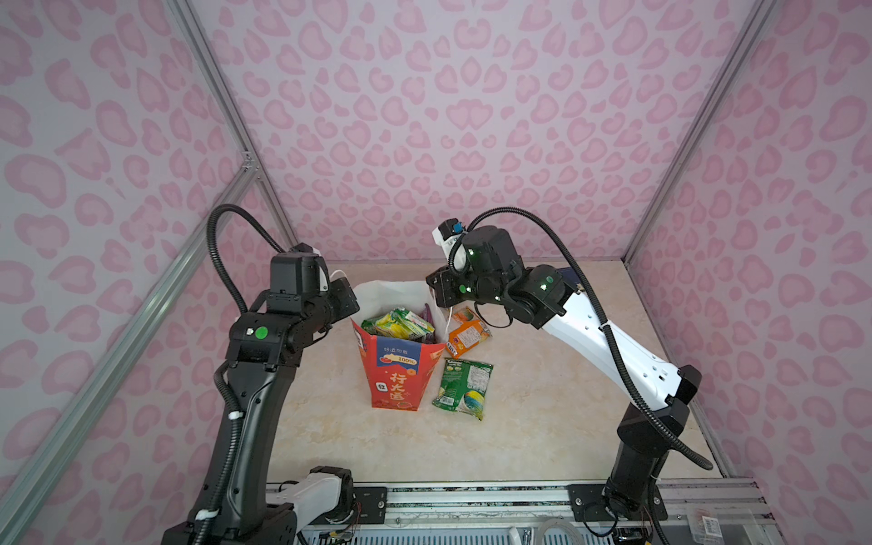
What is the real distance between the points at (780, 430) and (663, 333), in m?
0.398
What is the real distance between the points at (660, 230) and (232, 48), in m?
1.270
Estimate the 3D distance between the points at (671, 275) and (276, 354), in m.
1.111
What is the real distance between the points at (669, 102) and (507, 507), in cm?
106.0
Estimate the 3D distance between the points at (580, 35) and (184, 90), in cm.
87.2
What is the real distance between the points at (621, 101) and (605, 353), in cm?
73.4
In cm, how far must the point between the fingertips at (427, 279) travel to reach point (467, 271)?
13.3
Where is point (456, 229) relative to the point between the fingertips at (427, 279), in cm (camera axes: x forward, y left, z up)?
-10.5, -5.7, 8.2
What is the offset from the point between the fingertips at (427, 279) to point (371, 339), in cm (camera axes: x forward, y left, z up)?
-2.6, 10.5, -11.7
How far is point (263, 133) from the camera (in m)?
0.905
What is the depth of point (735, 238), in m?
0.829
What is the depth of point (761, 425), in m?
0.767
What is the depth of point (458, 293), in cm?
58.7
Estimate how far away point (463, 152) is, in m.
0.965
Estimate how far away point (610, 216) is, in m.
1.138
